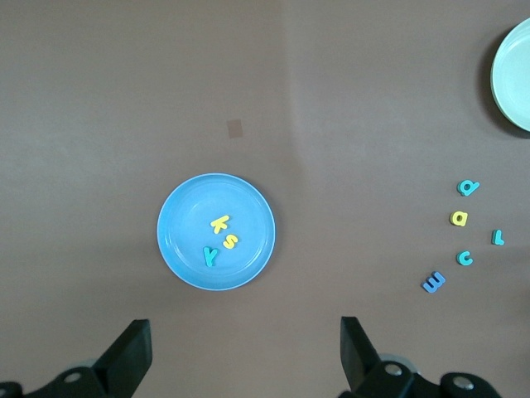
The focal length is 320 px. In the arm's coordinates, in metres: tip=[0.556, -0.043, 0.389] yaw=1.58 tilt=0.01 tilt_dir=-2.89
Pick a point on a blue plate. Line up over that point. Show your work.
Blue plate: at (186, 219)
Going straight down, the gripper lands at: (262, 221)
Gap right in the image ≈ -0.130 m
Gap up in the image ≈ 0.005 m
Image right, in the arm's axes = (cos(yaw), sin(yaw)) = (cos(1.58), sin(1.58)) = (-0.009, 1.000)
Image up, in the arm's axes = (-sin(yaw), cos(yaw)) = (-1.000, -0.009)
Move = gap right × image right + gap up × image up = -0.130 × (-0.009, 1.000) + 0.005 × (-1.000, -0.009) = (-0.004, -0.130) m
Target = tip + move = (0.556, -0.043) + (-0.004, -0.130) = (0.552, -0.173) m
Length of the move = √((-0.004)² + (-0.130)²) = 0.130 m
Lined up before moving (within 0.02 m)? 0.130 ≥ 0.02, so no
